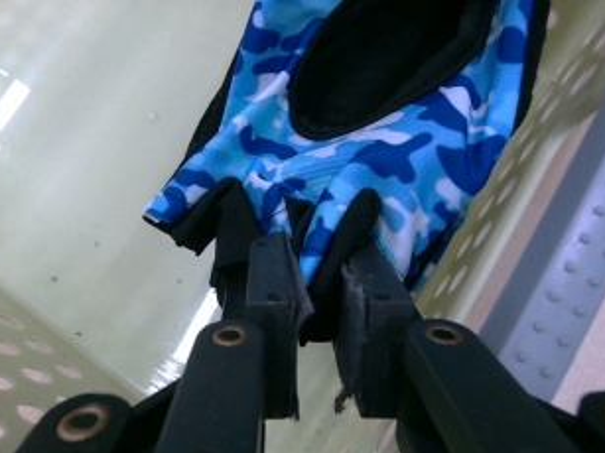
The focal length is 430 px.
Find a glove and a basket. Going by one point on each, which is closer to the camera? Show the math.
Glove: at (369, 105), depth ≈ 9.3 cm
Basket: at (36, 302), depth ≈ 17.3 cm
Comparison: 9.3 < 17.3
Closer to the camera: glove
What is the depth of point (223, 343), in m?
0.064
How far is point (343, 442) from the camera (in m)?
0.143
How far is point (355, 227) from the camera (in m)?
0.081
